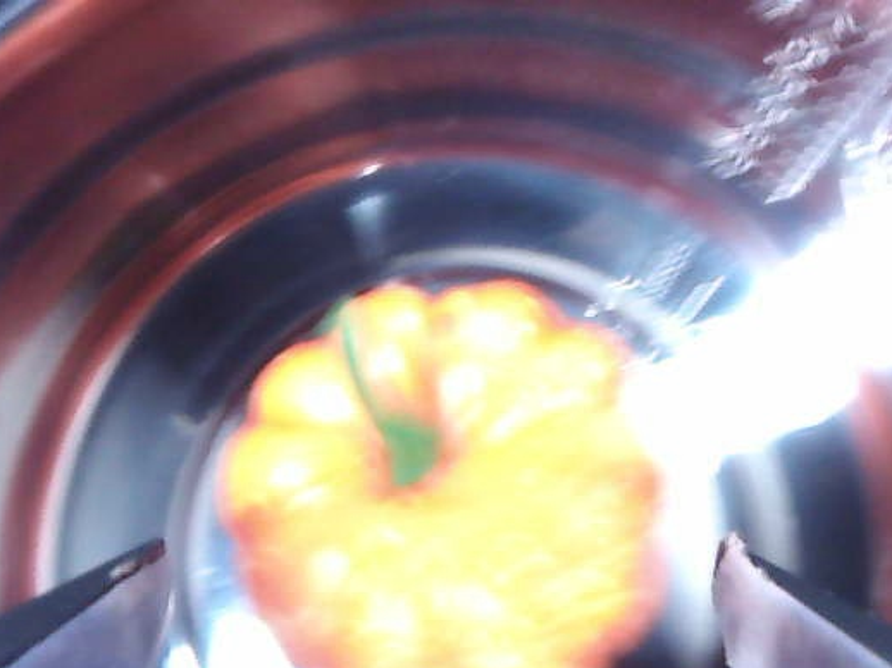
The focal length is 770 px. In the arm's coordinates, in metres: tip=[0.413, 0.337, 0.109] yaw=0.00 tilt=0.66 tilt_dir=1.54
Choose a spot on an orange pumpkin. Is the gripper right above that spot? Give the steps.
Orange pumpkin: at (441, 507)
Spot straight below the gripper: (445, 560)
Gap right in the image ~ -0.001 m
Gap up in the image ~ 0.007 m
Image right, in the arm's axes = (cos(yaw), sin(yaw)) = (cos(0.00), sin(0.00)) = (1.000, 0.000)
Image up, in the arm's axes = (-sin(yaw), cos(yaw)) = (0.000, 1.000)
Move = gap right * image right + gap up * image up = -0.001 * (1.000, 0.000) + 0.007 * (0.000, 1.000) = (-0.001, 0.007) m
Goal = tip + move = (0.413, 0.337) + (-0.001, 0.007) = (0.412, 0.344) m
Distance to move = sqrt((-0.001)**2 + 0.007**2) = 0.007 m
Lined up (within 0.02 m)? 0.007 < 0.02, so yes
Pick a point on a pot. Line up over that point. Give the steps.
Pot: at (37, 343)
Spot straight below the gripper: (445, 560)
Gap right in the image ~ -0.086 m
Gap up in the image ~ 0.047 m
Image right, in the arm's axes = (cos(yaw), sin(yaw)) = (cos(0.00), sin(0.00)) = (1.000, 0.000)
Image up, in the arm's axes = (-sin(yaw), cos(yaw)) = (0.000, 1.000)
Move = gap right * image right + gap up * image up = -0.086 * (1.000, 0.000) + 0.047 * (0.000, 1.000) = (-0.086, 0.047) m
Goal = tip + move = (0.413, 0.337) + (-0.086, 0.047) = (0.327, 0.384) m
Distance to move = sqrt((-0.086)**2 + 0.047**2) = 0.098 m
Already lined up (within 0.02 m)? 0.098 >= 0.02, so no
